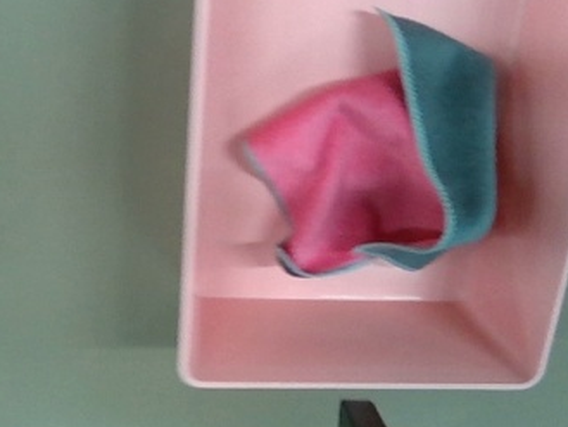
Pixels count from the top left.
Looking through the camera, point (192, 0) is about 17.2 inches away.
The vector from point (192, 0) to point (503, 123) has a length of 9.6 inches.
The Euclidean distance from point (138, 19) to point (513, 95) measures 10.6 inches.
The z-distance from the camera to point (503, 123) is 20.0 inches.
Point (532, 379) has a depth from the camera of 18.6 inches.
